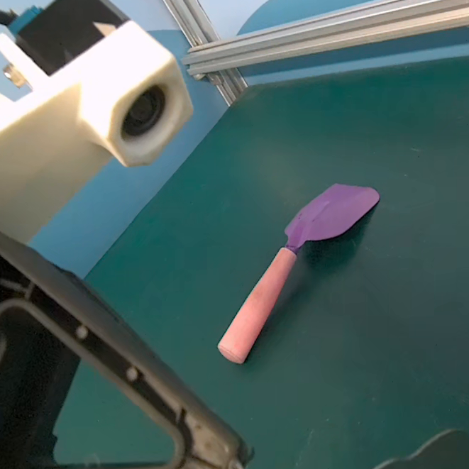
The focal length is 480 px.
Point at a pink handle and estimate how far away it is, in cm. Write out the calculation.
Location: (235, 344)
Endpoints: (228, 358), (287, 248)
Size in the image = √((287 − 228)² + (358 − 248)²) = 125 px
Physical size ≈ 10.3 cm
Depth = focal length × physical size / size in the image = 480 × 10.3 / 125 = 39.6 cm
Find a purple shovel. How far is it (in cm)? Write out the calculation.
Location: (335, 211)
Endpoints: (218, 349), (355, 186)
Size in the image = √((355 − 218)² + (349 − 186)²) = 213 px
Physical size ≈ 19.6 cm
Depth = focal length × physical size / size in the image = 480 × 19.6 / 213 = 44.2 cm
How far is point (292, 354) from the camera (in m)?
0.382
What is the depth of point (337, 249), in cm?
43.3
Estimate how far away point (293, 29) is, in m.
0.599
